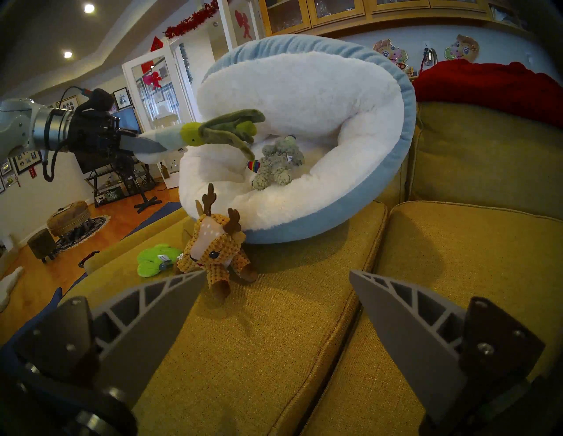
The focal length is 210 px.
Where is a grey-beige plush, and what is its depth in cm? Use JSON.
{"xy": [279, 165], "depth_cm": 37.0}
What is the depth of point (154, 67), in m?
2.717
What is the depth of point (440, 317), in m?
0.061
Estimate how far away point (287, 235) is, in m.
0.330
